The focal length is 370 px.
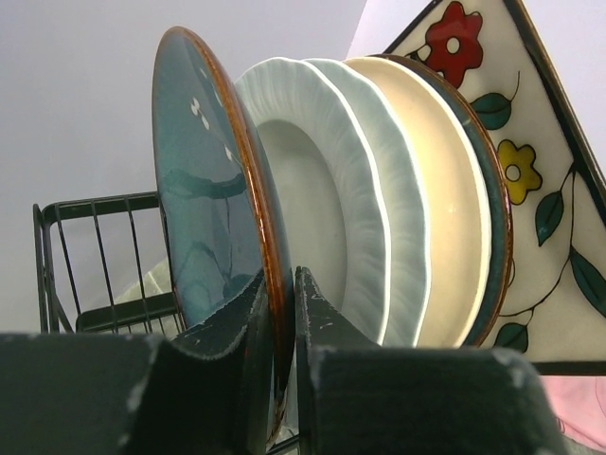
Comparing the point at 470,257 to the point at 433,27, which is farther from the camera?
the point at 433,27

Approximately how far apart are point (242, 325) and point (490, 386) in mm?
62

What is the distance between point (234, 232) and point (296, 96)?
77 millimetres

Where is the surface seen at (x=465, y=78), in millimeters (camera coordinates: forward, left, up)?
(211, -94, 87)

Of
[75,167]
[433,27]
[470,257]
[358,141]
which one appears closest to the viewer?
[358,141]

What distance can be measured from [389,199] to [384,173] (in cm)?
1.1

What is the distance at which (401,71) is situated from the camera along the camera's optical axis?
0.19 meters

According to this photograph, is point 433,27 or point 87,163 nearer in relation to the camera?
point 433,27

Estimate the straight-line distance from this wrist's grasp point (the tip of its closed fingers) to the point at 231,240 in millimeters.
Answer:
64

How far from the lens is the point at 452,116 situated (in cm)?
17.1

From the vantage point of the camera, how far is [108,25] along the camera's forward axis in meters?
0.28

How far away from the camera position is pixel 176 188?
246 millimetres

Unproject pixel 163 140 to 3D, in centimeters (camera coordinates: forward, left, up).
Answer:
(23.7, 8.9, 5.7)

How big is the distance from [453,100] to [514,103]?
0.04 m

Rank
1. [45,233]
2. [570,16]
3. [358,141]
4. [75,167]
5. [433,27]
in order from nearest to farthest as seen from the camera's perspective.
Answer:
[358,141] → [433,27] → [45,233] → [75,167] → [570,16]

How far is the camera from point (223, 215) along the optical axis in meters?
0.21

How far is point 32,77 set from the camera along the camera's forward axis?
257 mm

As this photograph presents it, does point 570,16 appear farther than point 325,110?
Yes

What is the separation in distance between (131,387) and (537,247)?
0.687 ft

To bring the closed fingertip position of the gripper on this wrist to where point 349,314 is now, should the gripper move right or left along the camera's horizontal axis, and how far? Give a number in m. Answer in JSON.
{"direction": "right", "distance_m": 0.027}

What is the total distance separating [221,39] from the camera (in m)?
0.40

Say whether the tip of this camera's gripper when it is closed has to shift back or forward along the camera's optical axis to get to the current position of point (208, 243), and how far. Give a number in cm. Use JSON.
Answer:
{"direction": "forward", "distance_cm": 7.9}

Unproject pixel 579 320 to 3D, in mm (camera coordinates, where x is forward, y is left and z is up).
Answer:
(174, -132, -43)

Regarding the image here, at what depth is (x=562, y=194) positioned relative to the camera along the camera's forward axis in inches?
6.79

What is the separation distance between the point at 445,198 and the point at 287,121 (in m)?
0.09

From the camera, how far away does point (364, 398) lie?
0.03 meters

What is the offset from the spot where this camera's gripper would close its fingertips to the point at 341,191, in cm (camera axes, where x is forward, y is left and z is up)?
(1.1, -2.3, 3.4)
